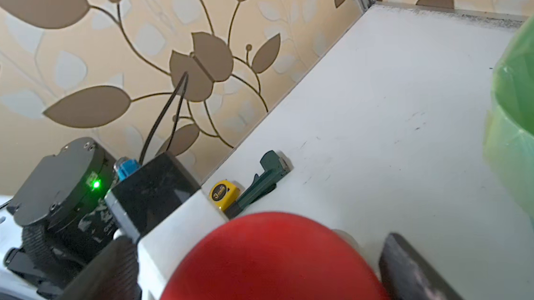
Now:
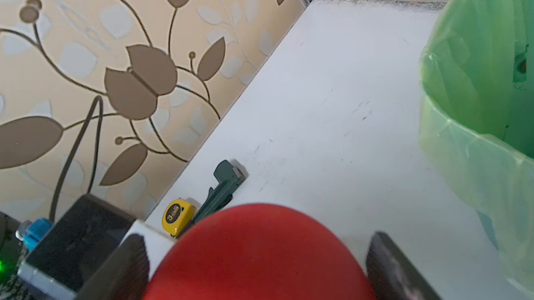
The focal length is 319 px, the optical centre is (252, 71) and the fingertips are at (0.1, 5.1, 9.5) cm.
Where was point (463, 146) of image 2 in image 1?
out of view
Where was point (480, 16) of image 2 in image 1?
out of view
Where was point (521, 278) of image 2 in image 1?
out of view
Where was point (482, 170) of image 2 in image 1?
out of view
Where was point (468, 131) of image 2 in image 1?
out of view
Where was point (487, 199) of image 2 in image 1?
out of view
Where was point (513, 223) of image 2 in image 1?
out of view
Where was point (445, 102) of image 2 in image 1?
[517, 114]
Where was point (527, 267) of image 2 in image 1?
out of view
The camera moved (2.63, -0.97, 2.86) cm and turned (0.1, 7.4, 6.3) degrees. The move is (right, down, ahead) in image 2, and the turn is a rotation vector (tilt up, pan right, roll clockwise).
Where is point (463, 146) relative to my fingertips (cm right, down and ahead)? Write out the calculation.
Match in image 1: out of view, so can't triangulate
Depth by eye ≈ 19.1 cm
Right of the camera ≈ 12.6 cm
Down from the camera ≈ 4.2 cm
Offset = (right, down, depth) - fingertips = (12.6, 4.2, 19.1) - (0.1, 5.1, 9.5) = (12.5, -0.9, 9.6) cm
If I closed now, would that point be between the fingertips? no
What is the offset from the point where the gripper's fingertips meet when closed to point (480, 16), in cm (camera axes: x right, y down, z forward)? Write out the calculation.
Match in image 1: out of view, so can't triangulate
Depth by eye ≈ 25.9 cm
Right of the camera ≈ 18.4 cm
Down from the camera ≈ -4.1 cm
Offset = (right, down, depth) - fingertips = (18.4, -4.1, 25.9) - (0.1, 5.1, 9.5) = (18.3, -9.2, 16.4) cm
If I closed now, would that point be between the fingertips? no
